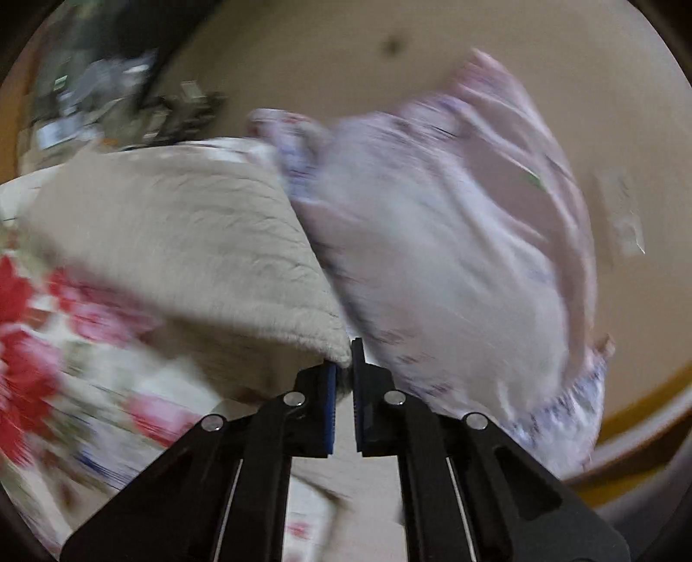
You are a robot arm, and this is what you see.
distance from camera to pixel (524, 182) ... 21.8 centimeters
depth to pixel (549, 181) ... 21.0 centimeters
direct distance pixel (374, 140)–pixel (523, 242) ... 19.2 centimeters
